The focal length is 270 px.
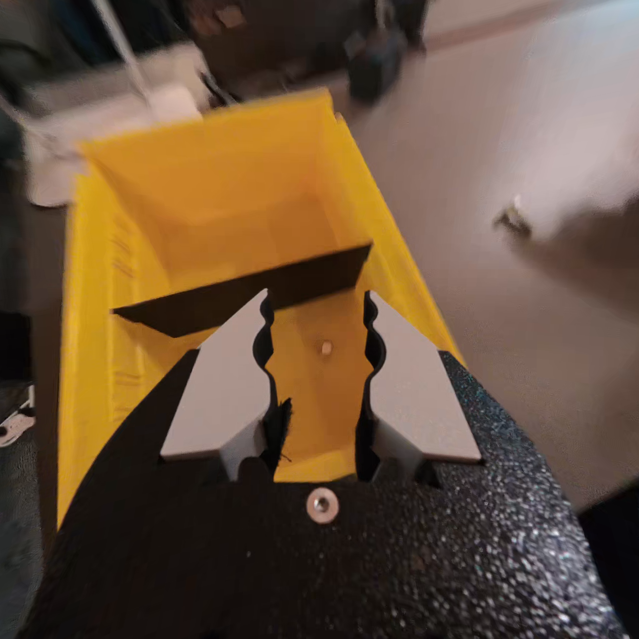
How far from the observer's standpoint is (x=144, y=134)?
219mm

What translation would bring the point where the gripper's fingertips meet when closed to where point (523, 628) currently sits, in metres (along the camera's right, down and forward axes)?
(0.028, 0.058, -0.115)

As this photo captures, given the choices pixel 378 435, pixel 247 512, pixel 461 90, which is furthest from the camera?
pixel 461 90

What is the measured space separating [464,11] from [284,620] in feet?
2.441

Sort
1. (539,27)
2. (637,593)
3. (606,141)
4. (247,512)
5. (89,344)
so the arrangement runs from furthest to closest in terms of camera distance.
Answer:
(539,27) → (606,141) → (637,593) → (89,344) → (247,512)

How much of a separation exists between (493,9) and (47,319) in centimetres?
79.7

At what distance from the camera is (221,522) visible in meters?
0.047

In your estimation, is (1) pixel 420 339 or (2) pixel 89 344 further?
(2) pixel 89 344

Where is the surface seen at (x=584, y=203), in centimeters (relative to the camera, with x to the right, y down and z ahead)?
(30.3, -13.3, 30.6)

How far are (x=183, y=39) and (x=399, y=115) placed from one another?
81.98 inches

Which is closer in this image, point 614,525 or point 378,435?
point 378,435

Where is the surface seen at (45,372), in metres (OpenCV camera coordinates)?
(-0.262, 0.050, 0.256)

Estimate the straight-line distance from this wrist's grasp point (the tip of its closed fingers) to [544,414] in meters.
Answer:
0.230

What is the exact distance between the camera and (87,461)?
0.143 m

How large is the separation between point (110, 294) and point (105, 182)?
4.17 inches

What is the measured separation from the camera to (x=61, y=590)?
43 millimetres

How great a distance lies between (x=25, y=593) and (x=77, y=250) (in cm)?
118.5

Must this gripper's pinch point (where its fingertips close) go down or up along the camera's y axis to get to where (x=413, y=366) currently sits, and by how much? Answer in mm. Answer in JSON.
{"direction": "down", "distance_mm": 31}

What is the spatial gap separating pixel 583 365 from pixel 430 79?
16.93 inches

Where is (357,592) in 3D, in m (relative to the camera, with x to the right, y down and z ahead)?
(0.006, 0.041, 0.040)

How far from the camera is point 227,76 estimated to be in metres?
0.434

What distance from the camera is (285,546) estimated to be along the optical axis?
45 millimetres

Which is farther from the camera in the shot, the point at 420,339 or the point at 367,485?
the point at 420,339

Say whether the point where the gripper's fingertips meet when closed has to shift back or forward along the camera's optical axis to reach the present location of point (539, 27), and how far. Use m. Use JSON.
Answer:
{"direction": "forward", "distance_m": 0.278}

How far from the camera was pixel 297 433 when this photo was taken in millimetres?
228

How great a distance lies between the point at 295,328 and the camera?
26.2 cm

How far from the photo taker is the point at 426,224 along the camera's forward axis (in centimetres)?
30.4
